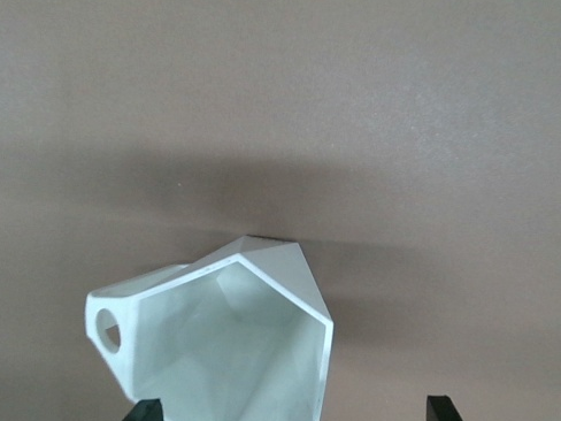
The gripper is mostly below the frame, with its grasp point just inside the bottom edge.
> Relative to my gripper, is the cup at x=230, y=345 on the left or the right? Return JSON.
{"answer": "left"}
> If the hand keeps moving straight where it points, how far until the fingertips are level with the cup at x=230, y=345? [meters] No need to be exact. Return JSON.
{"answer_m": 0.08}
